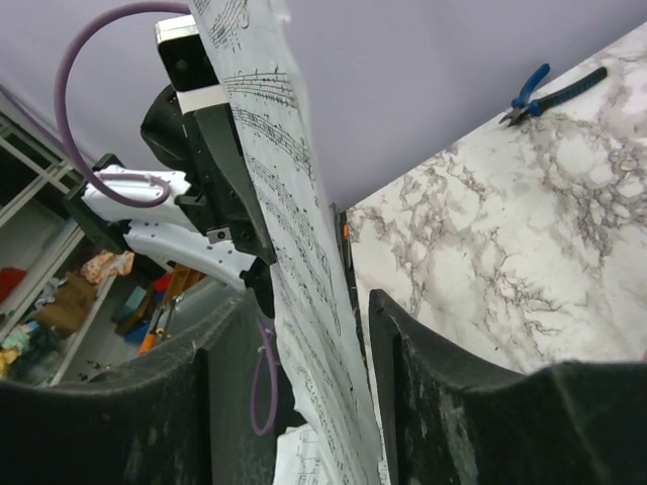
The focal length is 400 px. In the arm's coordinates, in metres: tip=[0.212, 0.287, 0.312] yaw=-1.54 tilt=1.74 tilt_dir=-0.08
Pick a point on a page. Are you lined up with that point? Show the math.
Page: at (284, 120)
Spot straight below the gripper: (316, 302)
Gap right in the picture ≈ 0.028 m, after correcting for the viewing angle (in raw pixels, the point is left of the landing spot)
Gap up in the picture ≈ 0.023 m
Picture right, in the arm's axes = (cos(yaw), sin(yaw)) = (cos(-1.54), sin(-1.54)) = (0.031, -1.000)
Picture up, in the arm's axes = (-sin(yaw), cos(yaw)) = (1.000, 0.031)
Move = gap right · picture right + gap up · picture up = 0.028 · (0.031, -1.000) + 0.023 · (1.000, 0.031) = (0.024, -0.027) m
New position = tip + move = (0.212, 0.287) + (0.024, -0.027) = (0.236, 0.260) m
Length of the move = √(0.024² + (-0.027)²) = 0.036 m
Lined up (within 0.02 m)? 0.036 ≥ 0.02, so no
